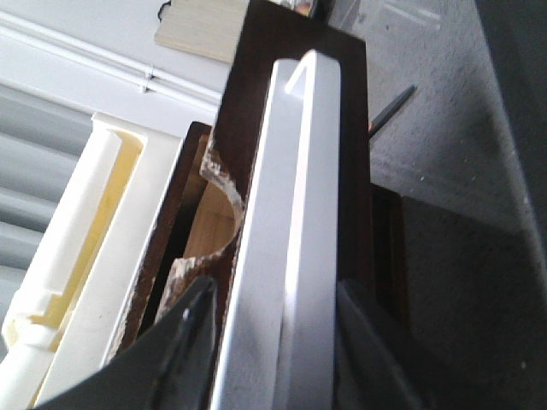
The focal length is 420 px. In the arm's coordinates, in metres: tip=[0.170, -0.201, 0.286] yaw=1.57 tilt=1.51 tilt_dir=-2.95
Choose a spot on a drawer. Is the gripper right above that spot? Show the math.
Drawer: at (286, 214)
Going straight down, the gripper lands at: (272, 307)
Error right in the picture ≈ 0.019 m
Error up in the picture ≈ 0.017 m
Picture right, in the arm's axes = (cos(yaw), sin(yaw)) = (cos(1.57), sin(1.57)) = (0.001, 1.000)
Picture up, in the arm's axes = (-sin(yaw), cos(yaw)) = (-1.000, 0.001)
Move = error right × picture right + error up × picture up = 0.019 × (0.001, 1.000) + 0.017 × (-1.000, 0.001) = (-0.017, 0.019) m
Target = tip + move = (0.170, -0.201) + (-0.017, 0.019) = (0.153, -0.182) m
Distance to move = √((-0.017)² + 0.019²) = 0.025 m
Lined up (within 0.02 m)? 0.025 ≥ 0.02, so no
